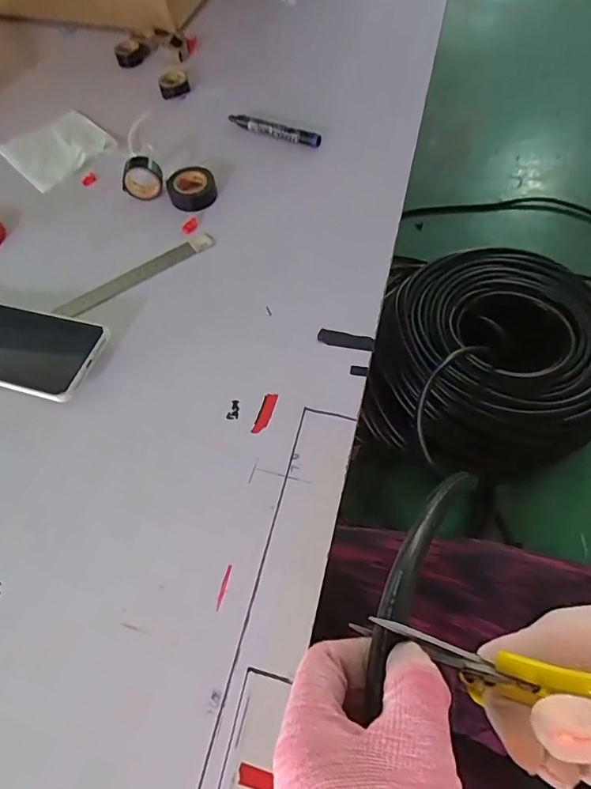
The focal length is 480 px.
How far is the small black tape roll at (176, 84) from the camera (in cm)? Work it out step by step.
Edges: (159, 87), (188, 79)
True size parallel to the image plane: about 4.1 cm
Size in the image = sqrt((188 - 159)^2 + (87 - 79)^2) = 30 px
Distance = focal length * true size / size in the image = 480 * 4.1 / 30 = 65.6 cm
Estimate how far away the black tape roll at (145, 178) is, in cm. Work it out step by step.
Edges: (142, 155), (142, 200)
True size parallel to the image plane: about 4.9 cm
Size in the image = 200 - 155 = 45 px
Distance = focal length * true size / size in the image = 480 * 4.9 / 45 = 52.3 cm
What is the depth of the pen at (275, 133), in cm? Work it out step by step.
Edges: (228, 118), (321, 142)
True size parallel to the image plane: about 11.6 cm
Size in the image = sqrt((321 - 228)^2 + (142 - 118)^2) = 96 px
Distance = focal length * true size / size in the image = 480 * 11.6 / 96 = 58.0 cm
